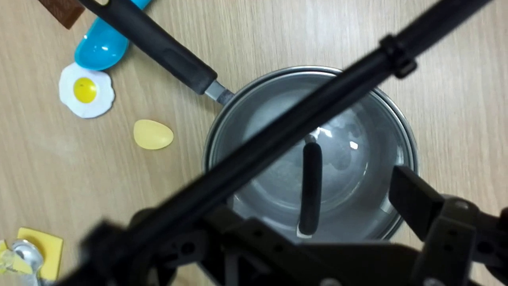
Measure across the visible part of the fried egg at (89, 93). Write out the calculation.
Real size ≈ 6.9 cm
Opposite edges: (58, 83), (112, 101)
Size in the image = √((112 − 58)² + (101 − 83)²) = 57 px
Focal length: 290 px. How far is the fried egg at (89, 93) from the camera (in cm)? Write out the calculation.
Distance from the camera = focal length × real size / size in the image = 290 × 6.9 / 57 = 35.1 cm
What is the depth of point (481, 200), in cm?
32.2
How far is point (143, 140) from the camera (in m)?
0.35
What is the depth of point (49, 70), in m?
0.35
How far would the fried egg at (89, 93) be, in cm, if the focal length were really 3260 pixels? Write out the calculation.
Distance from the camera = focal length × real size / size in the image = 3260 × 6.9 / 57 = 394.6 cm
